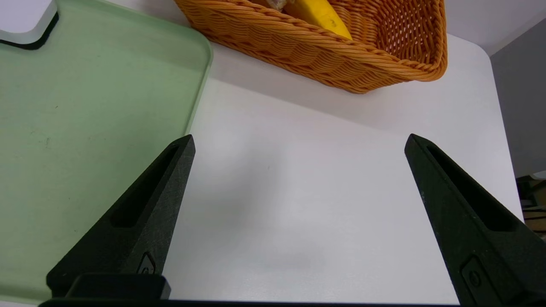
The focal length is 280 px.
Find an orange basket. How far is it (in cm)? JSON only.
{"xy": [361, 62], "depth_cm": 24.9}
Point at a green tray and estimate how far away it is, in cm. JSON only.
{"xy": [101, 91], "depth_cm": 25.5}
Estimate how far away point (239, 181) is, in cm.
25.9
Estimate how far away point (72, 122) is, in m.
0.239
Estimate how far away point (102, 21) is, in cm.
28.1
